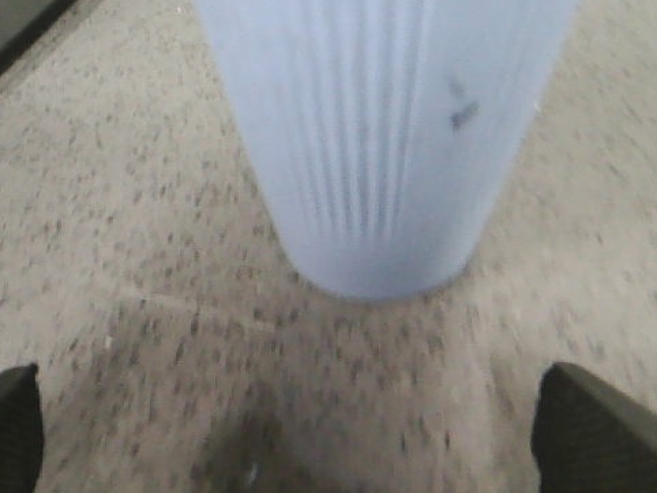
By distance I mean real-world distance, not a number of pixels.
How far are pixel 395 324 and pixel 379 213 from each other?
46mm

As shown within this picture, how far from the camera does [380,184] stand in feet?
0.422

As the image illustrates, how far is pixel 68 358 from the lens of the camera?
6.73 inches

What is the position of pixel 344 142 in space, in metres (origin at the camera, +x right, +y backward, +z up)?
(0.003, -0.119, 0.019)

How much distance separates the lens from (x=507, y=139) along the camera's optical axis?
129 millimetres

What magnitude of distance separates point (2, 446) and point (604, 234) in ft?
0.526

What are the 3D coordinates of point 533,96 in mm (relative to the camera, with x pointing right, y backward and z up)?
(38, -125, 28)

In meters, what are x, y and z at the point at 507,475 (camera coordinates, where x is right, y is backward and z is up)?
(0.039, -0.148, -0.050)

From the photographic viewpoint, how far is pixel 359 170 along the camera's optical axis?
0.125m

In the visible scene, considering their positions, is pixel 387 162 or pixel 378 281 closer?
pixel 387 162

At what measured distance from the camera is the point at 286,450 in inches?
6.03

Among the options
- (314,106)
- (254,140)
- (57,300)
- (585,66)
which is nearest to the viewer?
(314,106)

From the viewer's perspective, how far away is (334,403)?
0.525 ft

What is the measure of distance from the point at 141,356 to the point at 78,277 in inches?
1.38

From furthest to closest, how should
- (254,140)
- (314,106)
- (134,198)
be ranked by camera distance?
(134,198) > (254,140) > (314,106)

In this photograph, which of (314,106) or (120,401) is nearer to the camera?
(314,106)

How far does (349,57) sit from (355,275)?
0.232ft

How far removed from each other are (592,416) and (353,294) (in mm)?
83

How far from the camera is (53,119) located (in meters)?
0.235

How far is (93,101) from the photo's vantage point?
0.241 m

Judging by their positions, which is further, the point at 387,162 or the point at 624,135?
the point at 624,135

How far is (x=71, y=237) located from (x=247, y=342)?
6.8cm

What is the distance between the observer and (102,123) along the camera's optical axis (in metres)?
0.232
